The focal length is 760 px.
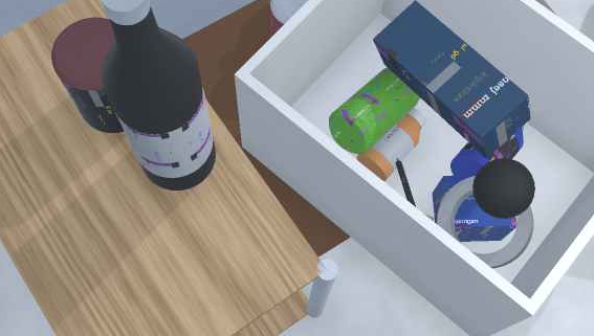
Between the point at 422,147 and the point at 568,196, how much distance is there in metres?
0.21

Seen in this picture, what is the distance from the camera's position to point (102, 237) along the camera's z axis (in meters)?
0.74

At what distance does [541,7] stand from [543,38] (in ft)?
0.14

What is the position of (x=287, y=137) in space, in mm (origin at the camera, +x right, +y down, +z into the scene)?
(-11, -35, 870)

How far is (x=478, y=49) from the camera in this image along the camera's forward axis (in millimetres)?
1009

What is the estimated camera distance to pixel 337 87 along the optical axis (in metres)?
1.07

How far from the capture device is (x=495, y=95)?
2.793 ft

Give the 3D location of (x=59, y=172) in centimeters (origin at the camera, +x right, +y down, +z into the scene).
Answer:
(-23.8, 0.4, 76.3)

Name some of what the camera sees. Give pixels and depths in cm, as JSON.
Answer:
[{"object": "jar", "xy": [371, 112], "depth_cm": 93.1}, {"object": "ball", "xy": [504, 188], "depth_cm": 80.8}, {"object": "bottle", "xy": [394, 144], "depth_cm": 99.1}, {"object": "box", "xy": [453, 79], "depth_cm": 87.4}]

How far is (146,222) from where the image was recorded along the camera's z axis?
2.456 feet

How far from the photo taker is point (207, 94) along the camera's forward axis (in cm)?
106.5

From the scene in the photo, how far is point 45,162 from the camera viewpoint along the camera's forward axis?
2.513 ft

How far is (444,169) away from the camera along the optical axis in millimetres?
1034
